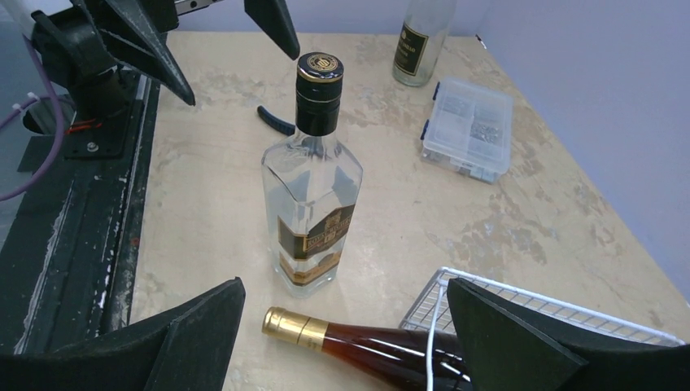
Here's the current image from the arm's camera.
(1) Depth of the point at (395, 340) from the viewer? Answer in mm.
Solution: roughly 337mm
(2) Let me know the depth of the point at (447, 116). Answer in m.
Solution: roughly 0.592m
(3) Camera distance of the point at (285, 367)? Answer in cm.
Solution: roughly 36.2cm
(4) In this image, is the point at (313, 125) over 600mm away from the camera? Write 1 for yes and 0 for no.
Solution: 0
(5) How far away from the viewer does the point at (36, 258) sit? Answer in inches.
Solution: roughly 15.2in
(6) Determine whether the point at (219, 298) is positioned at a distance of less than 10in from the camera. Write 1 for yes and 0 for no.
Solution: 1
